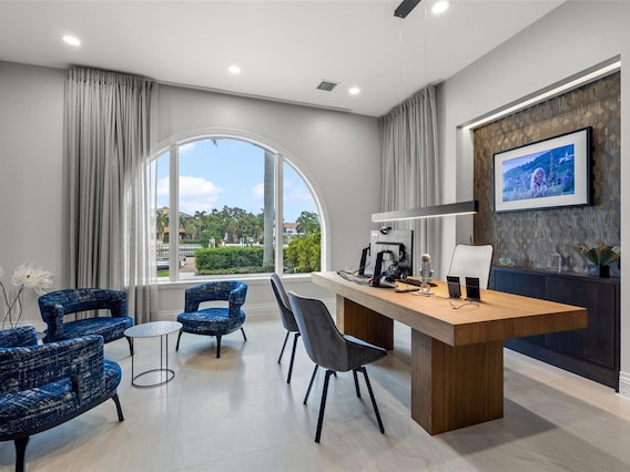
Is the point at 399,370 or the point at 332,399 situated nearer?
the point at 332,399

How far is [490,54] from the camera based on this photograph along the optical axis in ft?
11.6

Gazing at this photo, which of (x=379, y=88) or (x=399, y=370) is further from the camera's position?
(x=379, y=88)

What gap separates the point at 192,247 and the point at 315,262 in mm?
1985

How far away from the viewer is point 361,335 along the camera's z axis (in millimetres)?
3362

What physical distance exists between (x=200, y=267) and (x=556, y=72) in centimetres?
477

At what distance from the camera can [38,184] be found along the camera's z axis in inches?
153

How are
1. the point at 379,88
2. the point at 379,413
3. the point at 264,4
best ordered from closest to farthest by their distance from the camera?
the point at 379,413
the point at 264,4
the point at 379,88

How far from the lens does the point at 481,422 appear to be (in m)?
2.08

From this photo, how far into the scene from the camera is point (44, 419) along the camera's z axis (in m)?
1.70

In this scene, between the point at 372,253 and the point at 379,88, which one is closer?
the point at 372,253

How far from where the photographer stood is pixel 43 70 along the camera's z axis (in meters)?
3.91

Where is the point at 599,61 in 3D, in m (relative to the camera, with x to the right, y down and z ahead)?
(2.32, -1.43, 2.59)

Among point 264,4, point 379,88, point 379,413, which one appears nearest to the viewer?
point 379,413

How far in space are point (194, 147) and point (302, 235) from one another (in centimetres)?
212

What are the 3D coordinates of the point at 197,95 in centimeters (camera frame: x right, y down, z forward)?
(-166, -199, 455)

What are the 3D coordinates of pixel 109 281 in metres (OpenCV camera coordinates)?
(-2.54, 0.57, 3.95)

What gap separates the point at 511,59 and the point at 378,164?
252 centimetres

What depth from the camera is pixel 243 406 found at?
7.53ft

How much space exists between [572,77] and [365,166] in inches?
120

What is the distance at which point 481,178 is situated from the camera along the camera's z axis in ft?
13.4

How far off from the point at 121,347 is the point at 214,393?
1690 mm

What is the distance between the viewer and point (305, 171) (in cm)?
513
